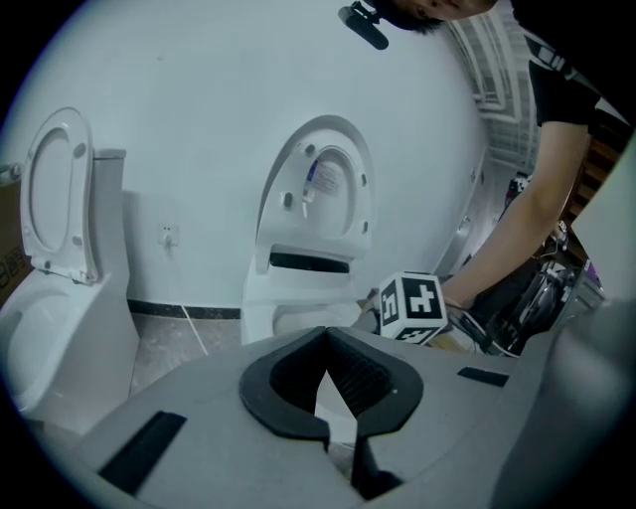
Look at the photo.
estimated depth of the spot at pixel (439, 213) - 120.8 cm
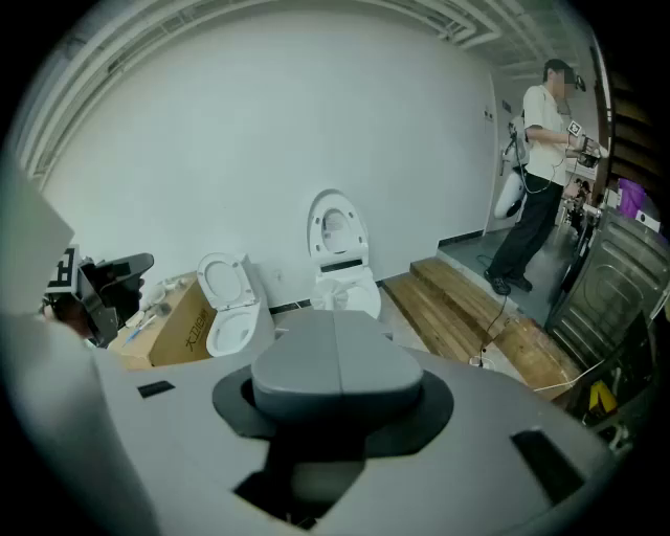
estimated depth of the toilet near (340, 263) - 112.4 cm
